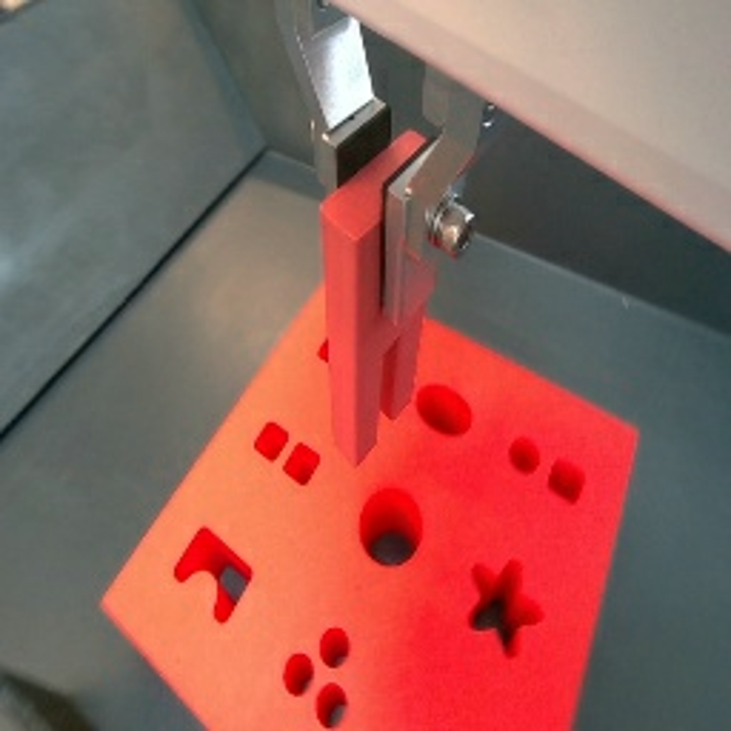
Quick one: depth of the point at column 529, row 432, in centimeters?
27.6 cm.

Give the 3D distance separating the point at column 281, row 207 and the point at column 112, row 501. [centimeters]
approx 27.3 cm

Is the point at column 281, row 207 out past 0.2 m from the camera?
Yes

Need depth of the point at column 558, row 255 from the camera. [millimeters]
Somewhere near 405 mm.

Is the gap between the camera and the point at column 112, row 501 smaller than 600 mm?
Yes

